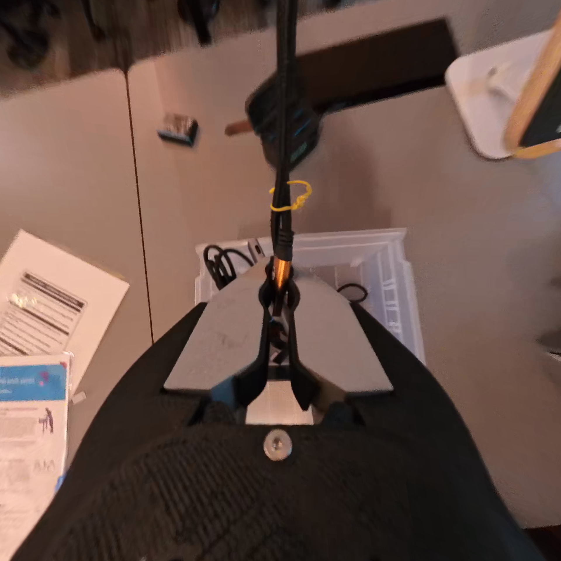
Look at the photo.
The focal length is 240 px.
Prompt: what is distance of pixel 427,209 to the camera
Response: Maybe 0.332 metres.

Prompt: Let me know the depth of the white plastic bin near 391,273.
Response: 0.252 metres from the camera.

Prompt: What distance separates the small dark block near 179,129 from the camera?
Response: Roughly 0.369 metres.

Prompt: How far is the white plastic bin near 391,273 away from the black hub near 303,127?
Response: The distance is about 0.219 metres.

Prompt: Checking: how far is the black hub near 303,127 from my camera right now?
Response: Around 0.308 metres.

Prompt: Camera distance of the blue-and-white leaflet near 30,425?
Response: Roughly 0.339 metres from the viewpoint.

